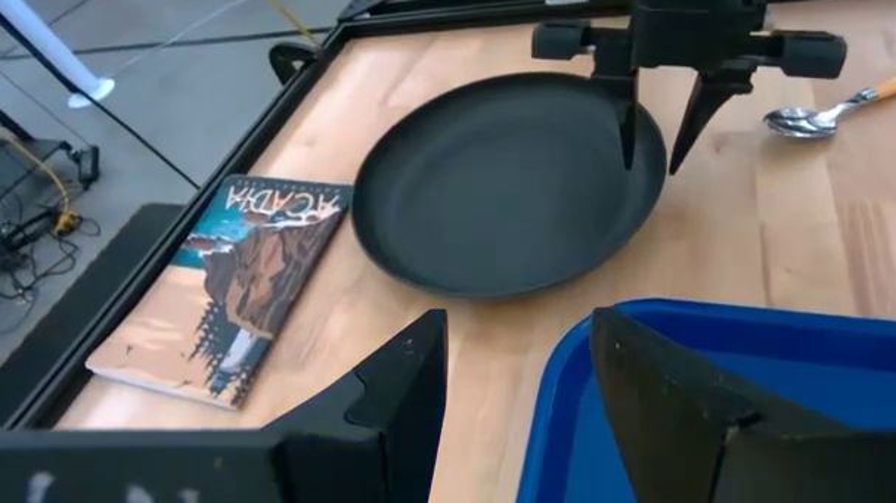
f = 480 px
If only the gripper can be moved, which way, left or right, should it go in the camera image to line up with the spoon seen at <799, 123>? Right
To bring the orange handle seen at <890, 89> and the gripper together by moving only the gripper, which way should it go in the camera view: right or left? Right
